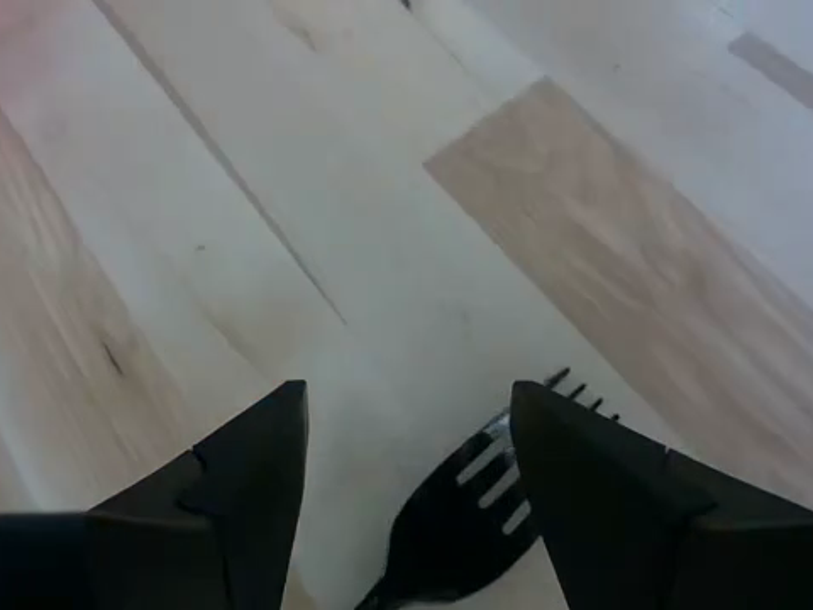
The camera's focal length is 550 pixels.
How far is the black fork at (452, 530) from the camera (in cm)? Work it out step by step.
Physical size ≈ 2.5 cm
Edges: (413, 491), (499, 577)
Size in pixels = sqrt((499 - 413)^2 + (577 - 491)^2) = 122 px
Distance from the camera = focal length * physical size / size in pixels = 550 * 2.5 / 122 = 11.3 cm
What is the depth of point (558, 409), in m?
0.09
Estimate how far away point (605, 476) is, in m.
0.07
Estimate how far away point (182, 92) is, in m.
0.17
